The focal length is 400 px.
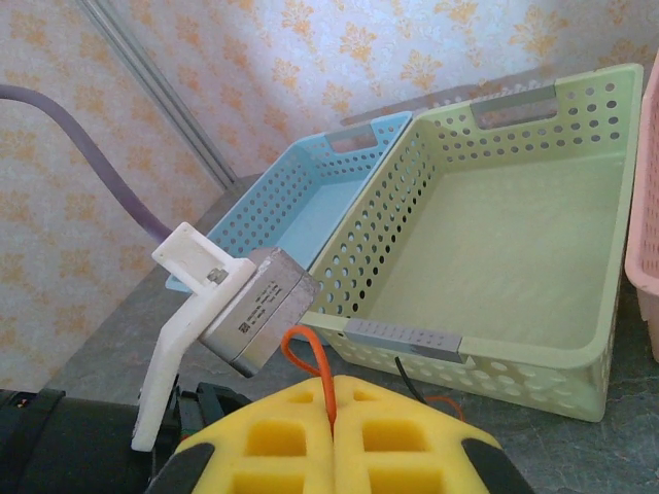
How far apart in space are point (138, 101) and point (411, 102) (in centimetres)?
51.9

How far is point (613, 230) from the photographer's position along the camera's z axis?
31.4cm

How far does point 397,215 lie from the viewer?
1.379 feet

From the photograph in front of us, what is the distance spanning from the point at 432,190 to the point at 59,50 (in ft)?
2.14

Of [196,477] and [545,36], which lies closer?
[196,477]

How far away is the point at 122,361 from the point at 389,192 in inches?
16.74

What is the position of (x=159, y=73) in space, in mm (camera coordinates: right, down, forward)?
(-332, -323, 759)

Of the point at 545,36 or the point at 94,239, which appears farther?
the point at 94,239

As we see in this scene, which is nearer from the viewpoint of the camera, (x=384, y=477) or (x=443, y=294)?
(x=384, y=477)

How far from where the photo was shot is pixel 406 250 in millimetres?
419

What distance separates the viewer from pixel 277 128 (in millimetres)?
725

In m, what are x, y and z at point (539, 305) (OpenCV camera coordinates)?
(0.153, 0.046, 0.298)

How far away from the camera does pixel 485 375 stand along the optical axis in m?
0.24

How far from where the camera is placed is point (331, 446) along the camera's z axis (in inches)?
2.48

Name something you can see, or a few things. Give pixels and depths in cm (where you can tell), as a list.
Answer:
- blue basket [299,206]: 60.2 cm
- orange strand [309,355]

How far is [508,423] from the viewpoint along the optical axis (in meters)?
0.25

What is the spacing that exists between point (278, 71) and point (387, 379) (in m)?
0.51

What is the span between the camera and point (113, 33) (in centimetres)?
70.5
